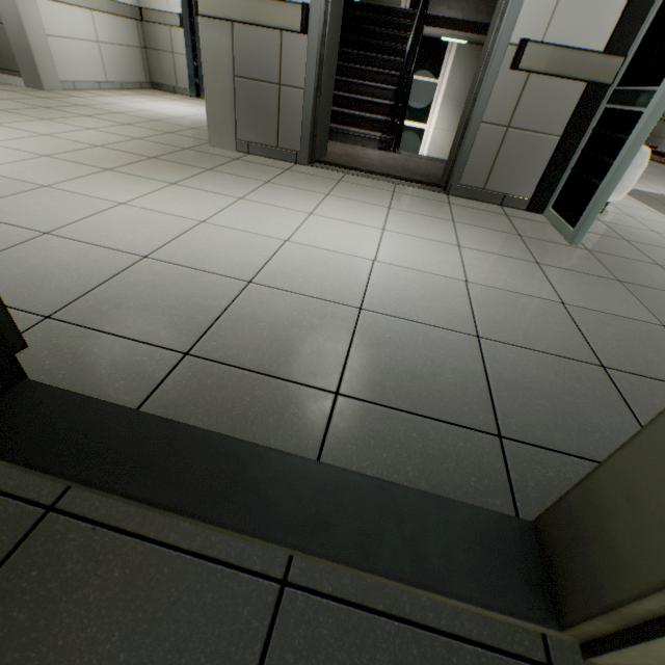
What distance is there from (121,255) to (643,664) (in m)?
1.97

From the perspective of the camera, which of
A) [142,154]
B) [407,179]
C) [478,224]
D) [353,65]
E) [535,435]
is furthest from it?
[353,65]

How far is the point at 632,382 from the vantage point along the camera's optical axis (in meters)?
1.28

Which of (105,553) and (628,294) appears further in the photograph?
(628,294)

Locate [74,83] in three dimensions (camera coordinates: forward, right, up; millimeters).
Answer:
(4938, -3834, 3695)

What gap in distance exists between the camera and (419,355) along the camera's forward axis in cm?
123

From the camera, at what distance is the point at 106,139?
119 inches

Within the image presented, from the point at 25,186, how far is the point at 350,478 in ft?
8.12

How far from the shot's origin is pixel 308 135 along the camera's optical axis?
3.13 m

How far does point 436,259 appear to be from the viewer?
1.95 metres

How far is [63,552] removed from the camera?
0.63m

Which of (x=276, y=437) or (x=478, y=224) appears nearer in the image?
(x=276, y=437)

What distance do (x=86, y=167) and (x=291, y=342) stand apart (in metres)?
2.30

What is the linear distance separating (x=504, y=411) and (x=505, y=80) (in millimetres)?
2845

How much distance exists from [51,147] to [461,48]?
8.14 metres

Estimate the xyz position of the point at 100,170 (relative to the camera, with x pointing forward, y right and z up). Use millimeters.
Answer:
(2334, -1630, 1134)

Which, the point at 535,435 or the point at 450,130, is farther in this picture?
the point at 450,130

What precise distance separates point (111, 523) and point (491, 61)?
3.53 m

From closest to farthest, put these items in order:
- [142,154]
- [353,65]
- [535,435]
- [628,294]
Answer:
1. [535,435]
2. [628,294]
3. [142,154]
4. [353,65]

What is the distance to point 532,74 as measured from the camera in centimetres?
257

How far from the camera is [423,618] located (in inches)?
24.6

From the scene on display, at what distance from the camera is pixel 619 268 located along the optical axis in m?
2.26

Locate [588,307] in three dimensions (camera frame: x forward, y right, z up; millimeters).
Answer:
(1737, 1338, 133)
